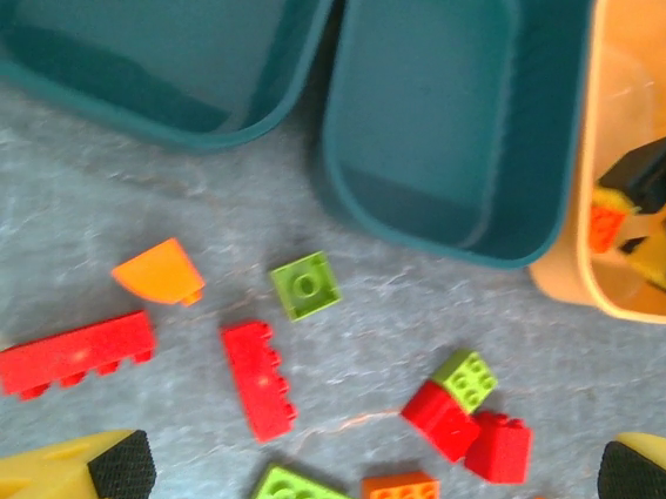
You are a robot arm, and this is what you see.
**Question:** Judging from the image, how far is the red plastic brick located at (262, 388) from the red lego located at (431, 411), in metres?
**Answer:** Roughly 0.121 metres.

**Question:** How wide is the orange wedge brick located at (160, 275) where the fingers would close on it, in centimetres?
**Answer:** Roughly 2.9 centimetres.

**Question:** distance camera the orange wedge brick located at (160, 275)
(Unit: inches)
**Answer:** Roughly 8.9 inches.

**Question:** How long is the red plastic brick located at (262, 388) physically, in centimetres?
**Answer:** Roughly 6.5 centimetres.

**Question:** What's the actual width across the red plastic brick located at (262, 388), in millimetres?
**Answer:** Roughly 22 millimetres.

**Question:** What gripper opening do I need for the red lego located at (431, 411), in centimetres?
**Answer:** Roughly 3.1 centimetres.

